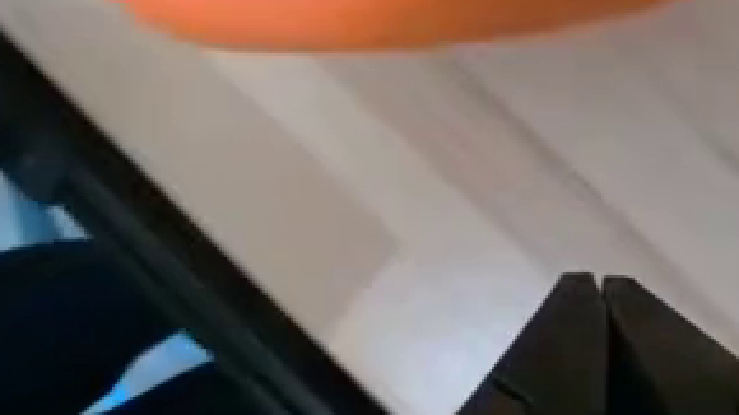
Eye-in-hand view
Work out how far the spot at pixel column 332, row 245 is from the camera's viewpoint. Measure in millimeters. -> 212
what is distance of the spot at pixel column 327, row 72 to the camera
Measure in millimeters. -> 192
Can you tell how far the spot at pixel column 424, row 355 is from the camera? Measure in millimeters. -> 209
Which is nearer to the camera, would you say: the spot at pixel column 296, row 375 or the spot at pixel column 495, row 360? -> spot at pixel column 495, row 360
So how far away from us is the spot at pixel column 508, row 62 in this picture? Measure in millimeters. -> 165
